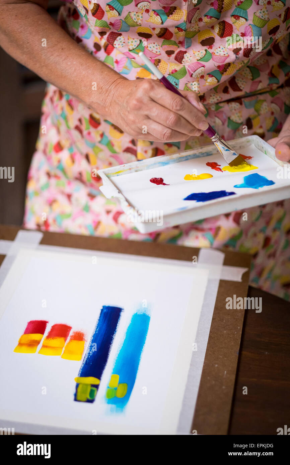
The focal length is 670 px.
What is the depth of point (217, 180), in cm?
74.1
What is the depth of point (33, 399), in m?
0.659
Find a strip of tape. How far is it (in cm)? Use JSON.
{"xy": [201, 336], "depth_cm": 71.3}
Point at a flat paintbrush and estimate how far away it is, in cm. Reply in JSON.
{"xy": [210, 130], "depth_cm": 74.9}
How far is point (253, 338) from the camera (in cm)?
71.8
